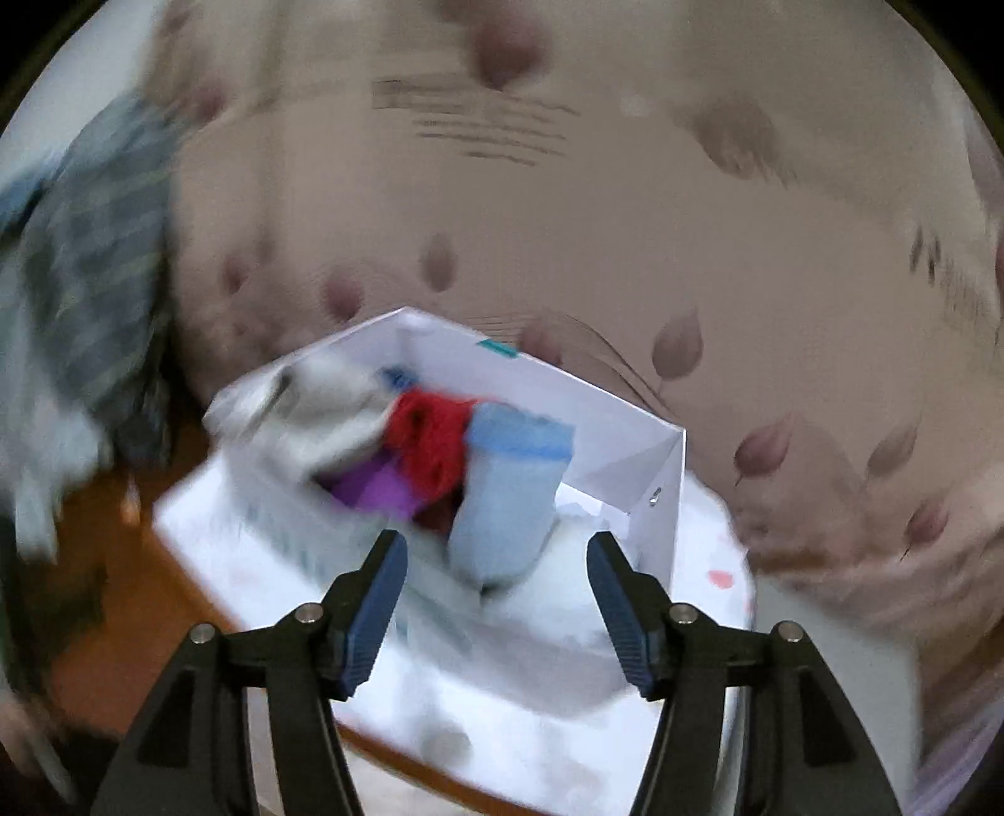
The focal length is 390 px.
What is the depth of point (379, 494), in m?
0.227
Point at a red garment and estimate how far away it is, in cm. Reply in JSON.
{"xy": [427, 426], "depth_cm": 21.3}
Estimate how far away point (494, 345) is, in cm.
34.8
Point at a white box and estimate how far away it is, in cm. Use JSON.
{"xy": [629, 454], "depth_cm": 34.1}
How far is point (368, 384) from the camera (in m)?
0.226
